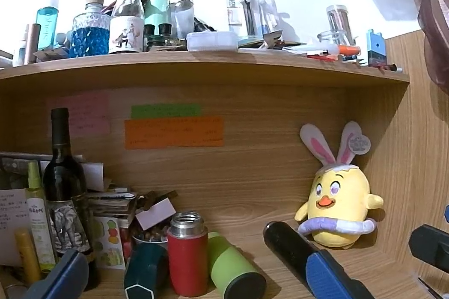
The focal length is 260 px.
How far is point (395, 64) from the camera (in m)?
0.348
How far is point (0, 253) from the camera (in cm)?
37.6
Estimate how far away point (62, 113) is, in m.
0.352
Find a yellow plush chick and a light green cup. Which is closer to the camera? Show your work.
Yellow plush chick: at (341, 196), depth ≈ 47.2 cm
Light green cup: at (241, 285), depth ≈ 33.9 cm
Compare the depths: 33.9 < 47.2
Closer to the camera: light green cup
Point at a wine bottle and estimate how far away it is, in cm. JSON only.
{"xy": [127, 15], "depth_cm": 32.3}
